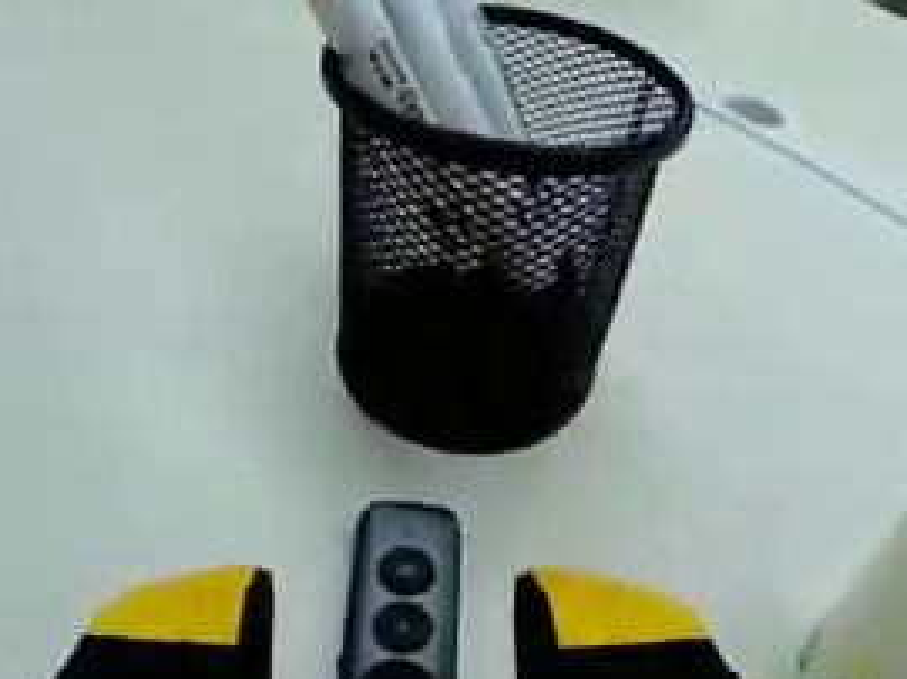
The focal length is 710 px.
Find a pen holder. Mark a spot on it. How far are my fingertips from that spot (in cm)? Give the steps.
Where the fingertips would meet: at (433, 547), depth ≈ 12.8 cm
Pen holder: at (485, 250), depth ≈ 14.8 cm
Forward = object depth - fingertip depth = 14.8 - 12.8 = 2.0 cm
Right of the fingertips ≈ 1.2 cm
Down from the fingertips ≈ -5.7 cm
Total distance = sqrt(forward^2 + right^2 + down^2) = sqrt(2.0^2 + 1.2^2 + (-5.7)^2) = 6.2 cm
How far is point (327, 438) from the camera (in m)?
0.19
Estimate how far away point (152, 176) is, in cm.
29.8
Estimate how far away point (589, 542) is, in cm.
16.9
